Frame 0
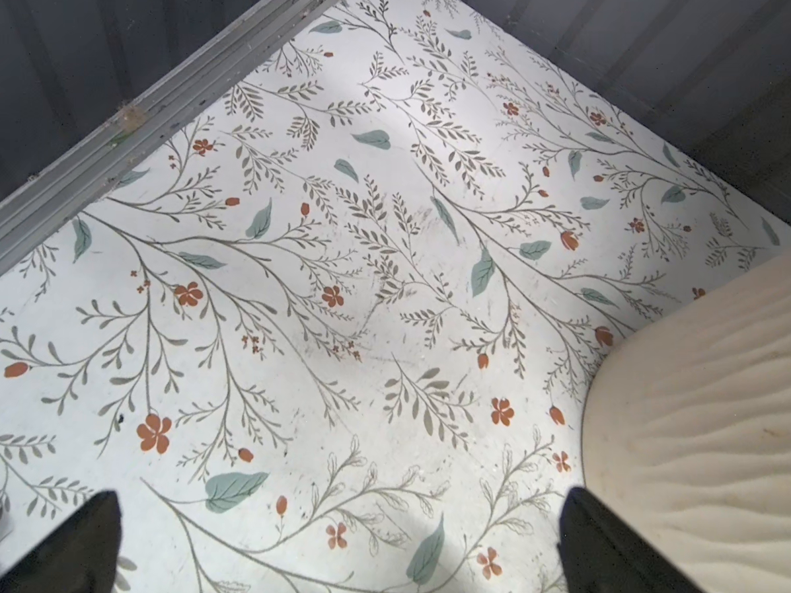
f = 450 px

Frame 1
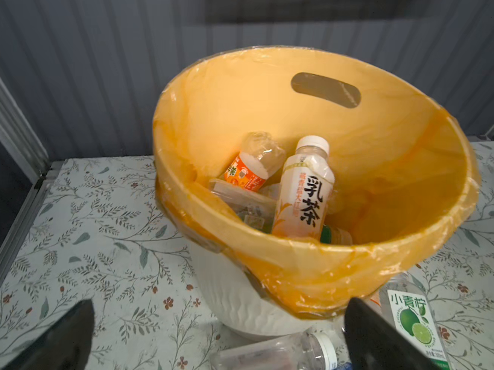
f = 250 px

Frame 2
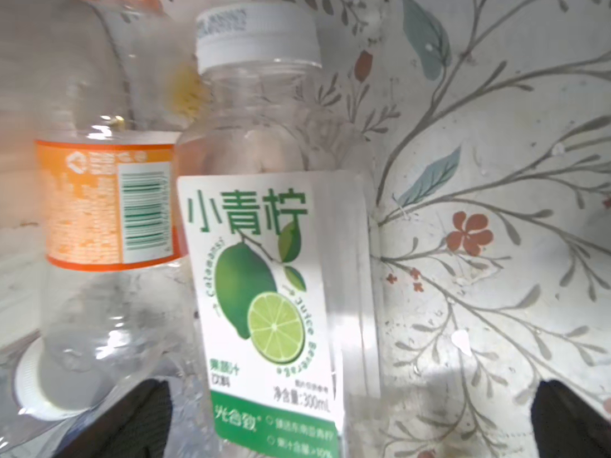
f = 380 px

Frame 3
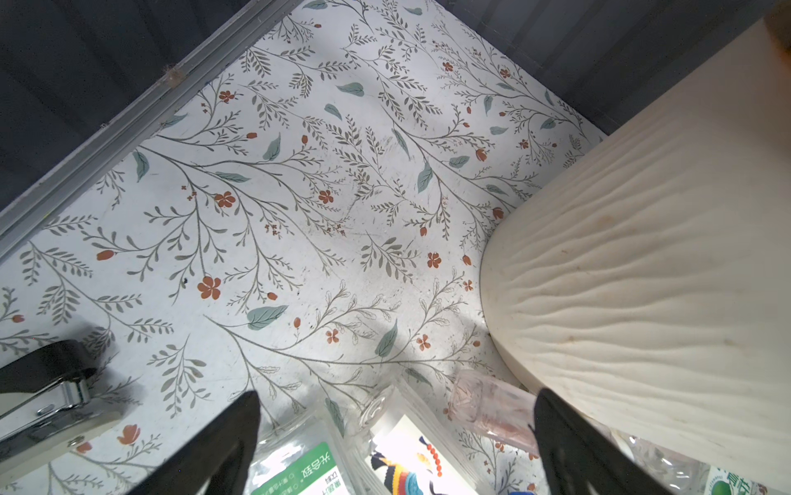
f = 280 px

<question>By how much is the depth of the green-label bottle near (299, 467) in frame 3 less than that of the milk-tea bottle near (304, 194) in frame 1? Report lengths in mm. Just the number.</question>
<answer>95</answer>
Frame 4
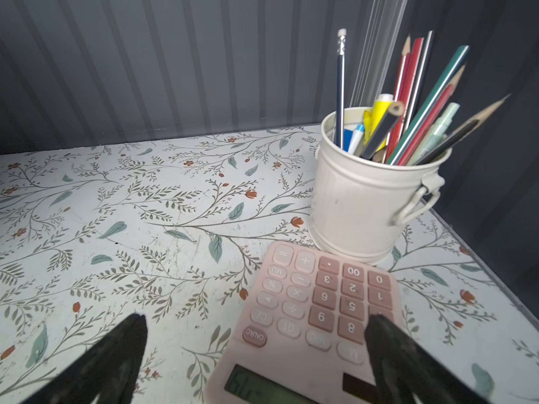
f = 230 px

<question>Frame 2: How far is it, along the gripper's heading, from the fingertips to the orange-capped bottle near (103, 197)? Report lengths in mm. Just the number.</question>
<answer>50</answer>
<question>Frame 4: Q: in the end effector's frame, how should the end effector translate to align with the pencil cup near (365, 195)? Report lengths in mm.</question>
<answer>84 to the right, 11 up</answer>
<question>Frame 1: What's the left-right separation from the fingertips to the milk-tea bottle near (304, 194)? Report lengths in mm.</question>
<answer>100 to the right</answer>
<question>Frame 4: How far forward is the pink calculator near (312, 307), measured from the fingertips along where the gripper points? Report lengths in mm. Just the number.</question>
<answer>62</answer>
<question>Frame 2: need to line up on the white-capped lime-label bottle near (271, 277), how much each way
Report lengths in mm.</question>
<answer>24 to the left, 9 up</answer>
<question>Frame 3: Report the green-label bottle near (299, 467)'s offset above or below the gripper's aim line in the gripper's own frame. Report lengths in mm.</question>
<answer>119 down</answer>
